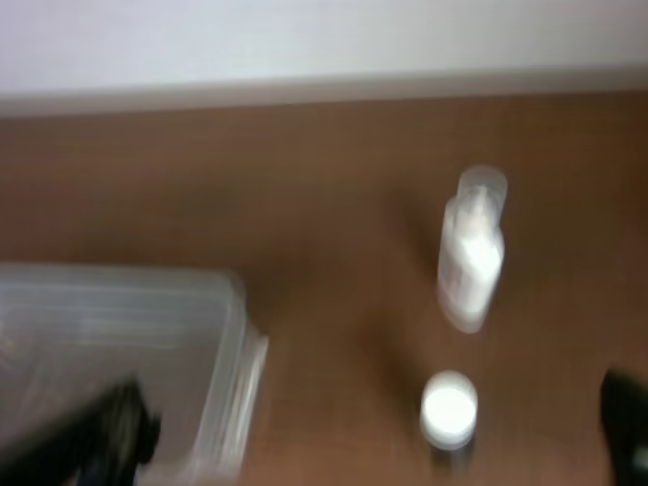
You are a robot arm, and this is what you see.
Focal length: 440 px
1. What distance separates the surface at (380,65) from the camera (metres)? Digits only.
0.537
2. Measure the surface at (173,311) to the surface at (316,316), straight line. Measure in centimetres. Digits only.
13.6
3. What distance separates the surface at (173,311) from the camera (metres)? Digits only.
0.420
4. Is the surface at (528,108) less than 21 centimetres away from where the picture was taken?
no
